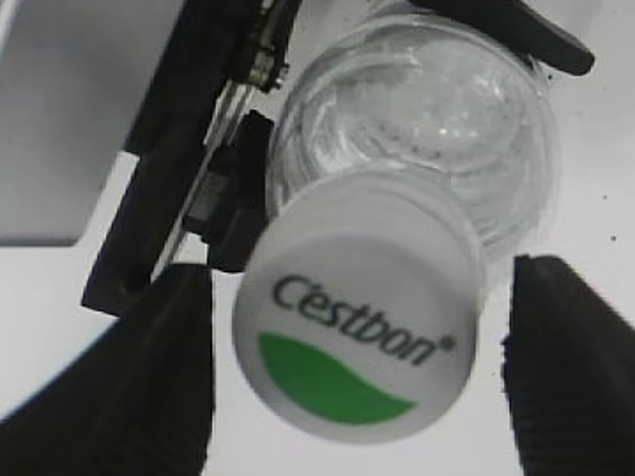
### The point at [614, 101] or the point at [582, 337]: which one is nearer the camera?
the point at [582, 337]

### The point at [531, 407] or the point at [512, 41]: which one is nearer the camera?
the point at [531, 407]

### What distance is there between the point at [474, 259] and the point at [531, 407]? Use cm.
2.0 cm

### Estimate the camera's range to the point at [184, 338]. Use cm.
10.7 cm

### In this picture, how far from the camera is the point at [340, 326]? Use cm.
11.1 cm

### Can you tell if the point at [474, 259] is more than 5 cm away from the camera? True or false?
true

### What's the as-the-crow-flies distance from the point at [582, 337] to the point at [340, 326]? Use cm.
3.1 cm

